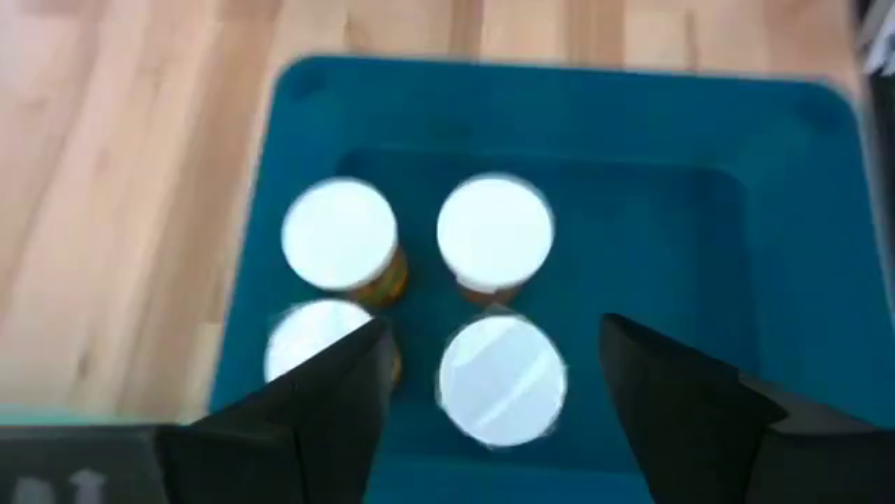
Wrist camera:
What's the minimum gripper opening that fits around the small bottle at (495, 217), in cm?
Looks like 4.7 centimeters.
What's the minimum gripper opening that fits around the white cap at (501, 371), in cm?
Looks like 4.6 centimeters.
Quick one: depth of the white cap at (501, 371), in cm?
16.4 centimeters, roughly.
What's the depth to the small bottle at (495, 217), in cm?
I'd say 17.9 centimeters.
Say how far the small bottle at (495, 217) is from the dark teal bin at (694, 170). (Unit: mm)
roughly 148 millimeters
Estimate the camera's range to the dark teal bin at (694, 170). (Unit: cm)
It's roughly 25.7 centimeters from the lens.
